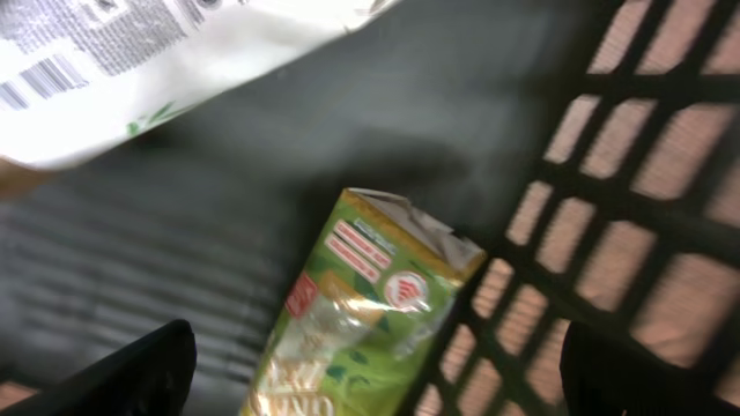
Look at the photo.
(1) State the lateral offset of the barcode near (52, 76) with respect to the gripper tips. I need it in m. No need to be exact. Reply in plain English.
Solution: That's 0.10 m left.
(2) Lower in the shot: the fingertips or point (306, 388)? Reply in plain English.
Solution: In the shot, point (306, 388) appears lower than the fingertips.
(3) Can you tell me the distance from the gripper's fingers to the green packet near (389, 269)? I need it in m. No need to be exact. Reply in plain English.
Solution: roughly 0.06 m
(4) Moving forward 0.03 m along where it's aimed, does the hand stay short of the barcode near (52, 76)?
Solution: Yes.
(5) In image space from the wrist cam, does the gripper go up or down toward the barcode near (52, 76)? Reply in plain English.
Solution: Shift up.
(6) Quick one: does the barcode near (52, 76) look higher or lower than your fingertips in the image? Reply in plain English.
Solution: In the image, the barcode near (52, 76) appears higher than the fingertips.
